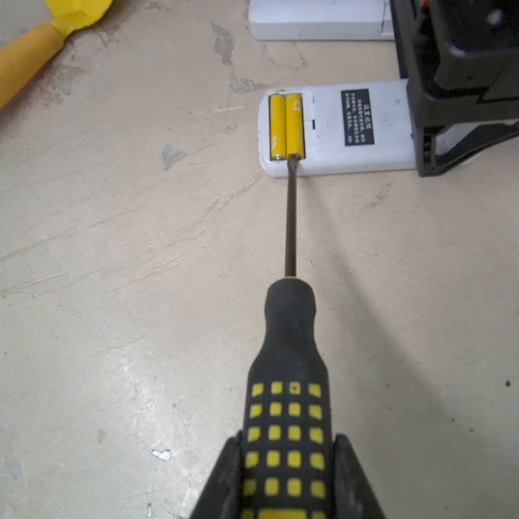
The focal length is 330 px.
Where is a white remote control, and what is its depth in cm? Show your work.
Position in the image: (348, 129)
Edges: (332, 85), (338, 173)
Span in pixels = √((338 − 332)² + (173 − 85)²) = 88 px
True span ≈ 5.1 cm
Distance from the camera = focal length × true span / span in pixels = 330 × 5.1 / 88 = 19.1 cm
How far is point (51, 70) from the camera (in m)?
0.250
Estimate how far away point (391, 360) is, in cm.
17.6
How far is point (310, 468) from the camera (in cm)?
7.3
